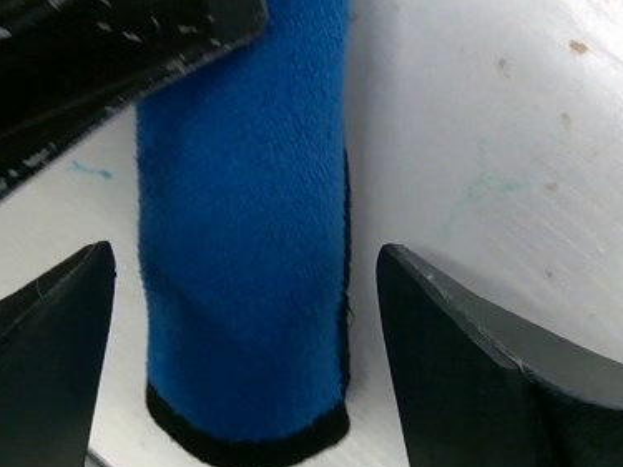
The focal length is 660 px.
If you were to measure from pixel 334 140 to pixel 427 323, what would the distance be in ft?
0.153

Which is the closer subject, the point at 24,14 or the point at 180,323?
the point at 24,14

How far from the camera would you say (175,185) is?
14.0 centimetres

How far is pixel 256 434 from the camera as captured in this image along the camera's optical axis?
156 millimetres

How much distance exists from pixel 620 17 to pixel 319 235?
78 mm

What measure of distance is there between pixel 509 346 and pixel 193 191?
7.4cm

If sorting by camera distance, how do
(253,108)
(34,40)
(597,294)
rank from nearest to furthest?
(34,40), (253,108), (597,294)

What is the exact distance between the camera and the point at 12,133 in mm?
105

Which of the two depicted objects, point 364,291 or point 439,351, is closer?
point 439,351

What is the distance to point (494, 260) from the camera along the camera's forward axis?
16.3cm

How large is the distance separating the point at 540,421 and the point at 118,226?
14.5 cm

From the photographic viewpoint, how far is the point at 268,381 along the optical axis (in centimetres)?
15.2

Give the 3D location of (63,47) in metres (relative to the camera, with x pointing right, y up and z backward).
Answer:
(-0.040, 0.030, -0.100)

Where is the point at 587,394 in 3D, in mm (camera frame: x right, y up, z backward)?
(29, -17, -74)

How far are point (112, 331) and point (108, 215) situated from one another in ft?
0.124

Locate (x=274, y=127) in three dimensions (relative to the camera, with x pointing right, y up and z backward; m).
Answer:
(-0.008, 0.022, -0.134)

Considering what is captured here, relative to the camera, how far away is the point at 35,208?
19.7cm

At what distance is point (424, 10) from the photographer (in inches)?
5.89

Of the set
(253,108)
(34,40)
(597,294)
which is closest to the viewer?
(34,40)

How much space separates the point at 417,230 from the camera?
166 mm

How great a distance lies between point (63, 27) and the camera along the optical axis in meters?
0.098

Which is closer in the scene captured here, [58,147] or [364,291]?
[58,147]

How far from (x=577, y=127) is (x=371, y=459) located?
10.5cm
